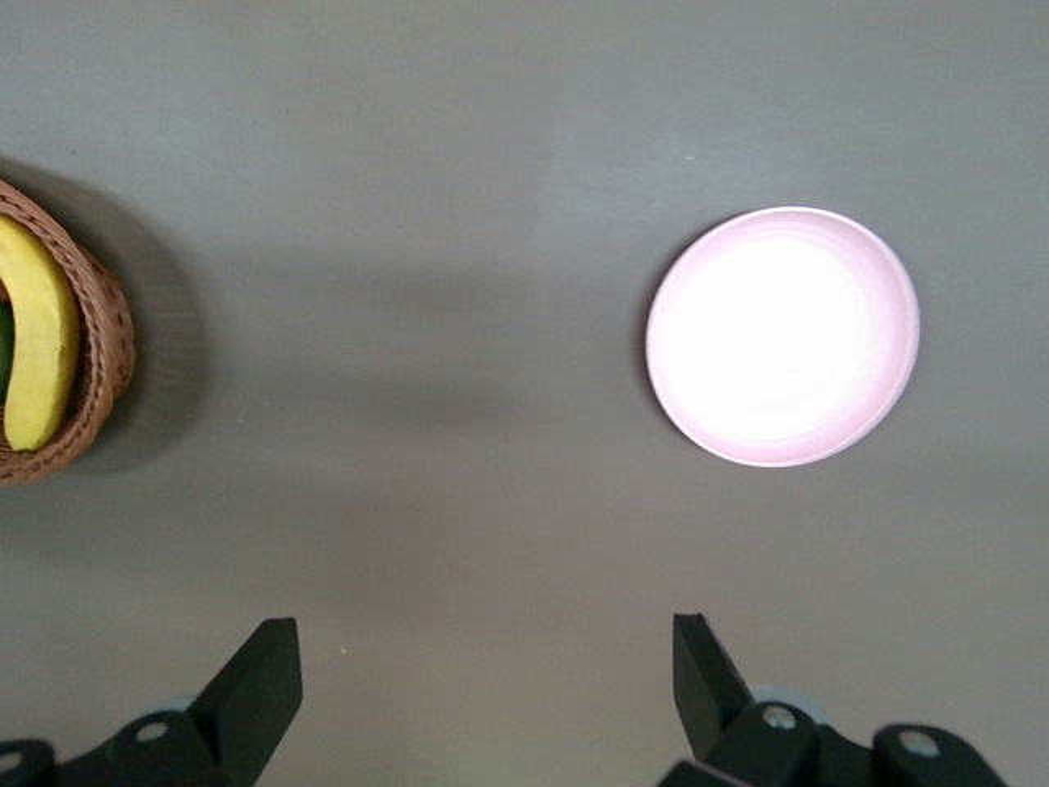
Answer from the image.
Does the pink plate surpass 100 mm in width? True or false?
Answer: true
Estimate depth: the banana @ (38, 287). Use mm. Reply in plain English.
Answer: The camera depth at the banana @ (38, 287) is 473 mm.
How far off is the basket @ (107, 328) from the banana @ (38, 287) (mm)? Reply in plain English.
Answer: The vector from the banana @ (38, 287) to the basket @ (107, 328) has a length of 65 mm.
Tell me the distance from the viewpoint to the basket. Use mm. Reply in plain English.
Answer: Relative to the camera, the basket sits at a depth of 465 mm.
